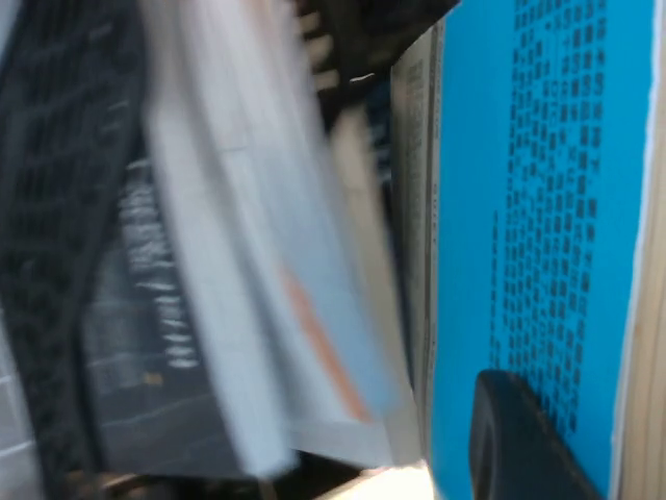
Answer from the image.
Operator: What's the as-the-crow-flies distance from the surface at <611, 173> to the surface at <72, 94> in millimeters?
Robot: ~231mm
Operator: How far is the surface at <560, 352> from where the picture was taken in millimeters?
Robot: Estimated at 94mm.
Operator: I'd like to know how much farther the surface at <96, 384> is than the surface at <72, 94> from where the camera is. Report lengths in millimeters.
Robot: Something like 39mm.
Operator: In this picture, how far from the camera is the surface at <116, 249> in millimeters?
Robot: Depth: 246mm.
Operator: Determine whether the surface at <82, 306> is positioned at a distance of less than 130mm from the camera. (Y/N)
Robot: N.
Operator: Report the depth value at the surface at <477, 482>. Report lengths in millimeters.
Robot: Estimated at 108mm.
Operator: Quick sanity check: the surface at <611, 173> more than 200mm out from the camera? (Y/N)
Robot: N.
